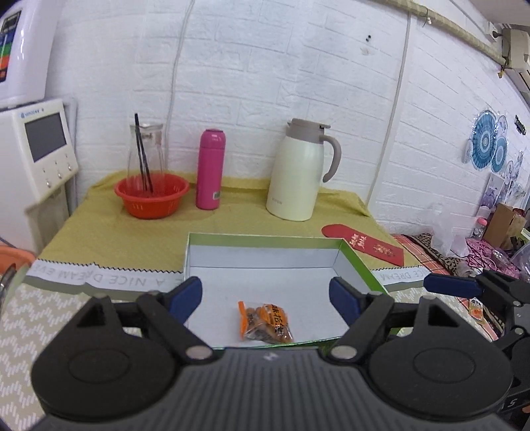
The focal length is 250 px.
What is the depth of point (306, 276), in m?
0.438
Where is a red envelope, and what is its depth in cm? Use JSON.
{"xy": [359, 241], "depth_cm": 59.9}
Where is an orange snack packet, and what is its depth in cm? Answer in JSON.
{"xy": [264, 322], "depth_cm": 27.3}
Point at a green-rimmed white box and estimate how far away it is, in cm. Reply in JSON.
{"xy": [288, 273], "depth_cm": 43.6}
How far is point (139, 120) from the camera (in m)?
0.540
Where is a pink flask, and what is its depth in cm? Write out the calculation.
Location: (212, 140)
Endpoints: (197, 168), (222, 170)
Apparent size = sqrt((222 - 197)^2 + (170 - 168)^2) = 25 px
Physical size ≈ 5.9 cm
Distance = focal length * physical size / apparent size = 250 * 5.9 / 25 = 59.0 cm
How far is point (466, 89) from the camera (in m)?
0.693
